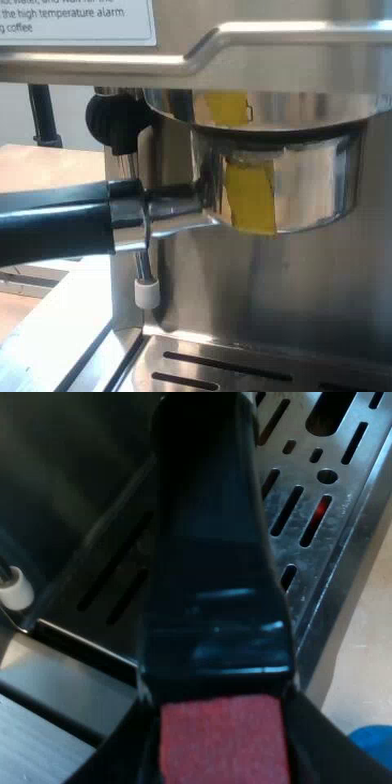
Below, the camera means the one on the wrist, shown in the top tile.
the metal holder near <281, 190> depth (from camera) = 8.4 inches
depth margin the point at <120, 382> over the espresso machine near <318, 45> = 6.4 inches
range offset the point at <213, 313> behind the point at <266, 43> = 7.0 inches
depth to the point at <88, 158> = 29.4 inches
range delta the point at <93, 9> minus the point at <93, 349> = -7.2 inches
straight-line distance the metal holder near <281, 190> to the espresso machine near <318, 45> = 2.6 inches
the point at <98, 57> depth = 6.9 inches
